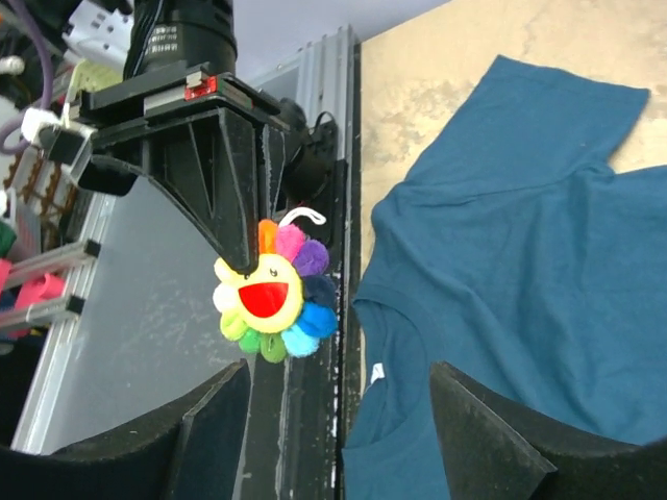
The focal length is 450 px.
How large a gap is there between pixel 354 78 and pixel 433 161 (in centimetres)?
22.8

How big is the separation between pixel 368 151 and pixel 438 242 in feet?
0.59

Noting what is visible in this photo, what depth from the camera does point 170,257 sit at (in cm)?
71.4

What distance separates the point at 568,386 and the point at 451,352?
0.11 meters

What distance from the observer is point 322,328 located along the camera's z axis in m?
0.22

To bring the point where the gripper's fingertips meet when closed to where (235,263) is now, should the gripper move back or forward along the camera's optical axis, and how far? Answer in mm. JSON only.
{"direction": "forward", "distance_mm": 85}

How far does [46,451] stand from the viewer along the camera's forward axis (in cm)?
67.4

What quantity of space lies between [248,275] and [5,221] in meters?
1.30

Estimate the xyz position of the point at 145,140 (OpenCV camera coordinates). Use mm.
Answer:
(-103, -60, 251)

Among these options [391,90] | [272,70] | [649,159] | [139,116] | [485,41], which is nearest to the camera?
[139,116]

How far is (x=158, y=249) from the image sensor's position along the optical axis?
74.0cm

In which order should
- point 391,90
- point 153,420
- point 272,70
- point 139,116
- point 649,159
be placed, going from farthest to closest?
1. point 272,70
2. point 391,90
3. point 649,159
4. point 139,116
5. point 153,420

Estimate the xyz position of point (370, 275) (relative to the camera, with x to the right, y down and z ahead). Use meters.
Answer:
(0.041, 0.028, 0.501)

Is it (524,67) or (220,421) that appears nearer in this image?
(220,421)

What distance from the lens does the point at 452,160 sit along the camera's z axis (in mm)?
512

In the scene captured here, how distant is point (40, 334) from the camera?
0.94 m

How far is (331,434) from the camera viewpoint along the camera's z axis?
0.45 metres

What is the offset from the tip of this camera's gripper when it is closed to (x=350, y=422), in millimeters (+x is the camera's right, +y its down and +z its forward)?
(16, 135, 305)

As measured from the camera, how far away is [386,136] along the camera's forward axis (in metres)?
0.59

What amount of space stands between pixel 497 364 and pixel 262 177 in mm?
253

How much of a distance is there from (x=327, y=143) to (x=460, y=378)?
54.3cm

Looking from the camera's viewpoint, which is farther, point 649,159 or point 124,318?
point 124,318

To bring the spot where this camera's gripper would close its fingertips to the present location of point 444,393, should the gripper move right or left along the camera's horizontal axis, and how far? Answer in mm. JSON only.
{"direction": "right", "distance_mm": 28}

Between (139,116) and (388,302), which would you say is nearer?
(139,116)

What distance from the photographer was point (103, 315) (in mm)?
746

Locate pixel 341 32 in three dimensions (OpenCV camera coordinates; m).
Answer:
(0.013, -0.346, 0.722)

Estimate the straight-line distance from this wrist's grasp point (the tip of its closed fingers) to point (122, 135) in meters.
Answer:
0.19
